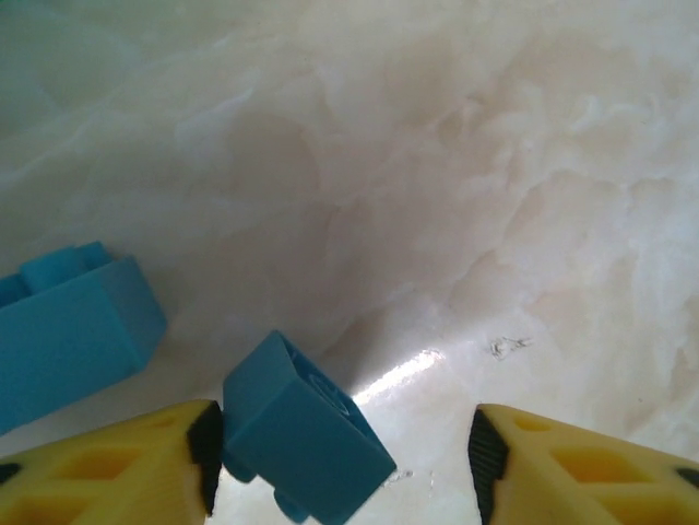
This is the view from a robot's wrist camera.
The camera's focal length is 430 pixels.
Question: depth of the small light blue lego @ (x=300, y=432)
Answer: Roughly 83 mm from the viewpoint.

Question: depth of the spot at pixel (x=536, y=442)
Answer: Roughly 72 mm from the viewpoint.

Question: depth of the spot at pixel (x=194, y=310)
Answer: Roughly 106 mm from the viewpoint.

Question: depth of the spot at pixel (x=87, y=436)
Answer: Roughly 73 mm from the viewpoint.

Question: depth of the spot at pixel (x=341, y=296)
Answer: Roughly 115 mm from the viewpoint.

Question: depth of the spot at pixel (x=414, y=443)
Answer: Roughly 128 mm from the viewpoint.

